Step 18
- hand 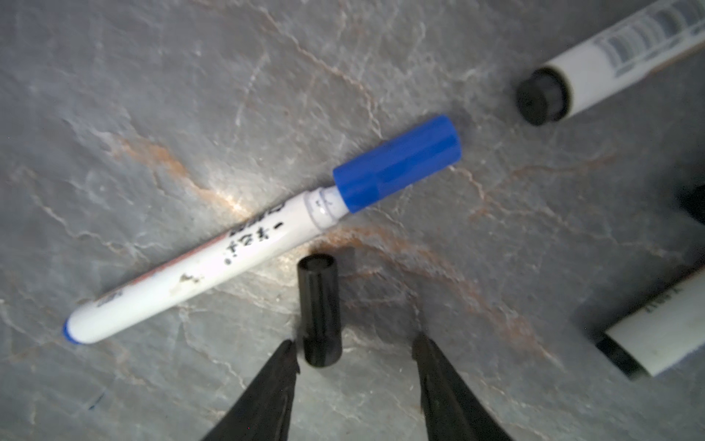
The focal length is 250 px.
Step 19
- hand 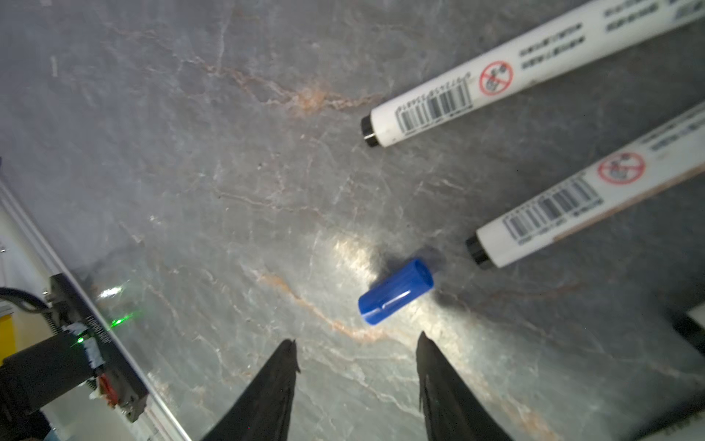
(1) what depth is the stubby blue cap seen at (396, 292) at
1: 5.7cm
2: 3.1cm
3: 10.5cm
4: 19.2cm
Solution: 3: 10.5cm
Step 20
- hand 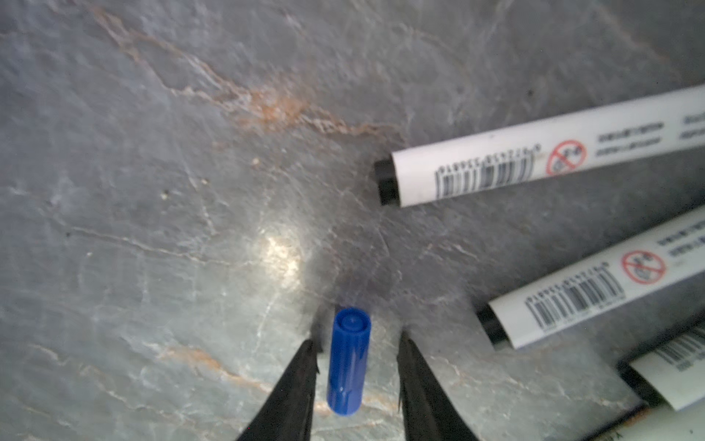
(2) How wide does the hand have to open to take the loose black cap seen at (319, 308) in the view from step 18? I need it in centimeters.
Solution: 1.3cm
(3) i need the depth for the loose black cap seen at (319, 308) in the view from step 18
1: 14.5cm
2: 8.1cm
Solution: 2: 8.1cm
